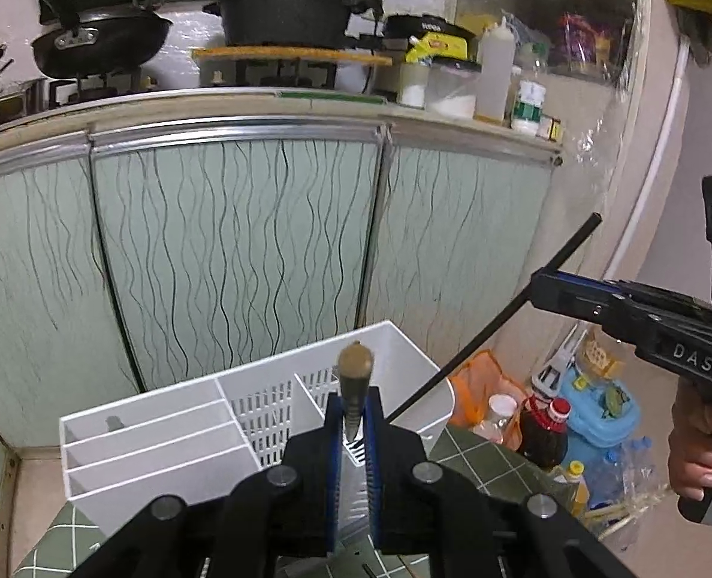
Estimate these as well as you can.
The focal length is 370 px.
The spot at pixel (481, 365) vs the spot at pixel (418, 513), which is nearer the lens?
Closer: the spot at pixel (418, 513)
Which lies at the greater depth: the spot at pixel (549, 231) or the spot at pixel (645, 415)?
The spot at pixel (645, 415) is more distant.
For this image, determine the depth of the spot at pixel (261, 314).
Estimated at 65.0 cm.
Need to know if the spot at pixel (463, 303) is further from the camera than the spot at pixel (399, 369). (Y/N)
Y
